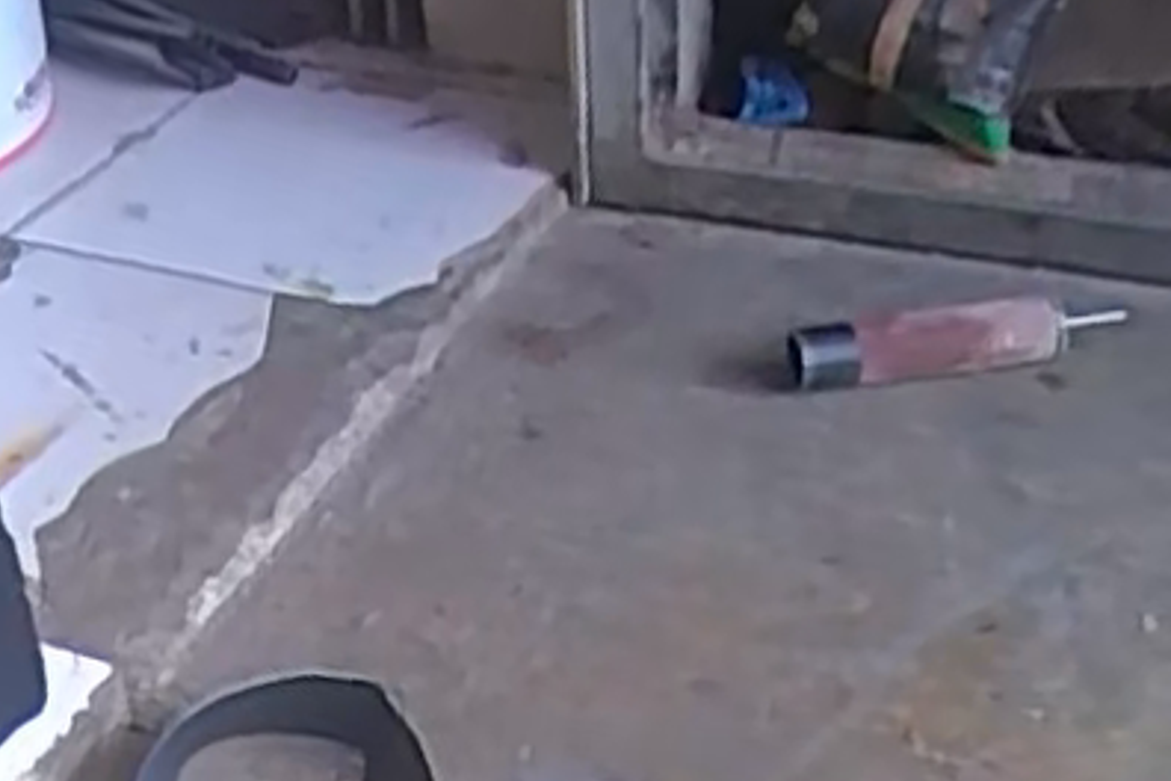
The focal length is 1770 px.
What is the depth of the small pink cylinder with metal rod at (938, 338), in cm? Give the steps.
Endpoints: (788, 364), (1130, 317)
True size ≈ 17.5 cm
Size in the image = √((1130 - 788)² + (364 - 317)²) = 345 px
Depth = focal length × true size / size in the image = 1770 × 17.5 / 345 = 89.8 cm
